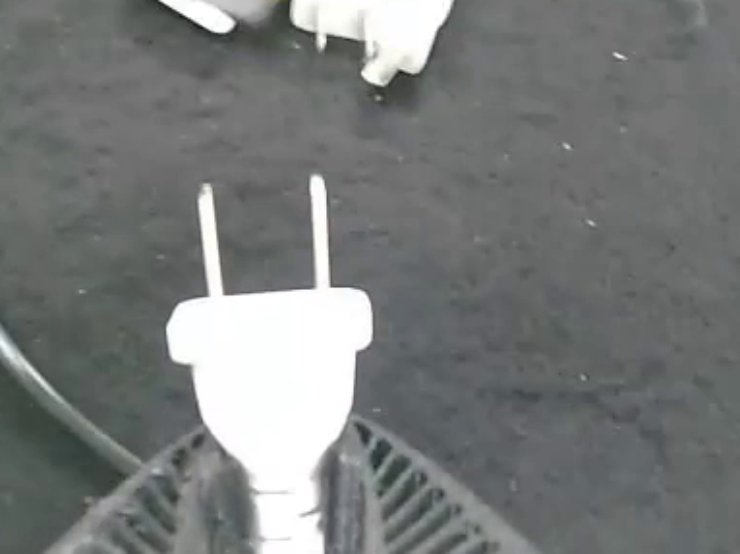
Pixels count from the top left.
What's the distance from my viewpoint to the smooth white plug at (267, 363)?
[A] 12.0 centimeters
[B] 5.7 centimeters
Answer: [A] 12.0 centimeters
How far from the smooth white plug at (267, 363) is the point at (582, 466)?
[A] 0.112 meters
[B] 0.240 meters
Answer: [A] 0.112 meters
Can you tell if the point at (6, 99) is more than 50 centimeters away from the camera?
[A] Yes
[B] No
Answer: [B] No
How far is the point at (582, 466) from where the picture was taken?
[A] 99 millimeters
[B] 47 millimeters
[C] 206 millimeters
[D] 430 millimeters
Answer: [C] 206 millimeters
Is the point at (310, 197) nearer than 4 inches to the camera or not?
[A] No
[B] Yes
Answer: [A] No
